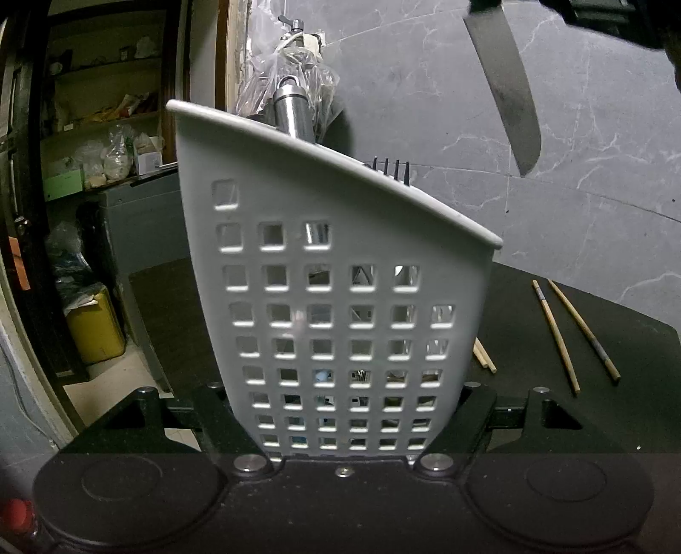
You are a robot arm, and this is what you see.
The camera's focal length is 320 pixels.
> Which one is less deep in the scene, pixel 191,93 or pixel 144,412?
pixel 144,412
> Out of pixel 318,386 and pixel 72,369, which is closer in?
pixel 318,386
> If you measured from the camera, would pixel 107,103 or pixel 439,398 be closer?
pixel 439,398
